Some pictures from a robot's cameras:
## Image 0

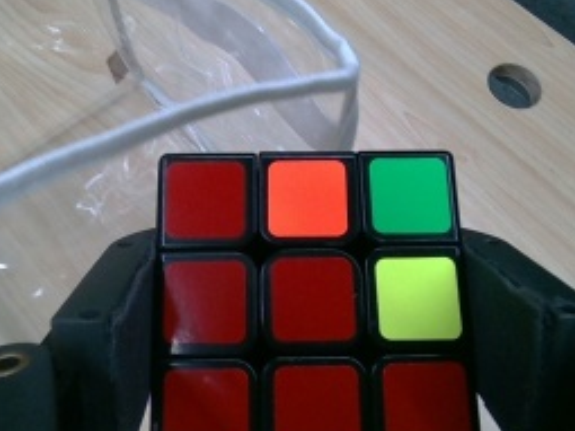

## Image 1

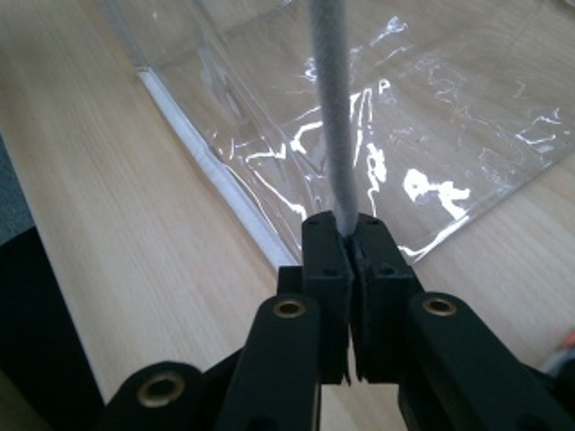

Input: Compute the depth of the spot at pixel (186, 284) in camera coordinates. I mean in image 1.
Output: 187 mm from the camera.
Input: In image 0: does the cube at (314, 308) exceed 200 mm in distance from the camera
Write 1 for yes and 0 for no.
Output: 0
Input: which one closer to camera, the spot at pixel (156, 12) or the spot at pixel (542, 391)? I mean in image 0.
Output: The spot at pixel (542, 391) is closer to the camera.
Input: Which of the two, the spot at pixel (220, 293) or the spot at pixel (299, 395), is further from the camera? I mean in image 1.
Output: I think the spot at pixel (220, 293).
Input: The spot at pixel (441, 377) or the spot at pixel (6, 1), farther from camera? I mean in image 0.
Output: It's the spot at pixel (6, 1).
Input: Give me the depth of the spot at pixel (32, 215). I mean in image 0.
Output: 350 mm from the camera.
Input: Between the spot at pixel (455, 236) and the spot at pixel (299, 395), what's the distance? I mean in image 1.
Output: About 149 mm, straight-line.
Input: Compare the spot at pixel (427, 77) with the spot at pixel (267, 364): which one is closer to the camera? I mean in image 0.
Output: Looks like the spot at pixel (267, 364).
